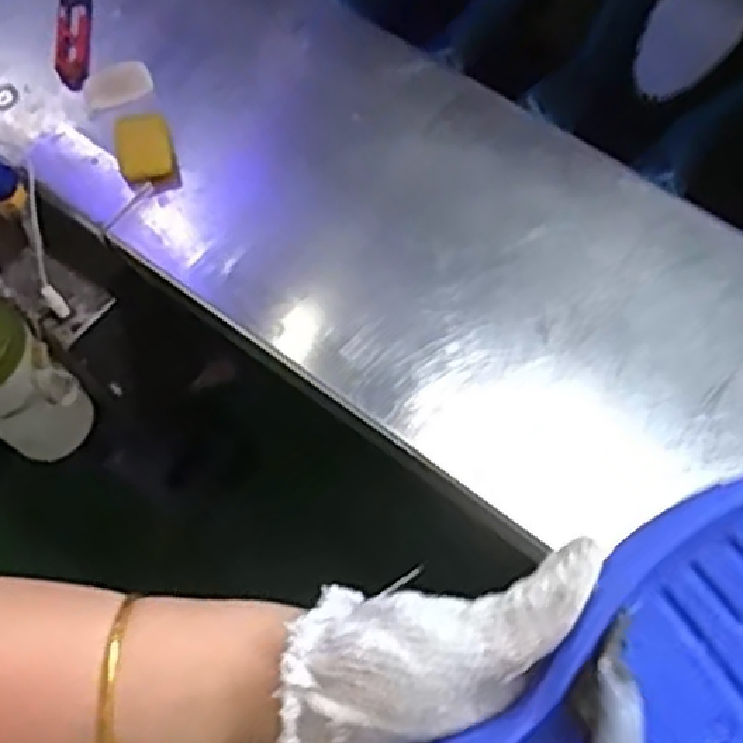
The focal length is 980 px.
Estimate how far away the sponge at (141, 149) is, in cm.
65.4
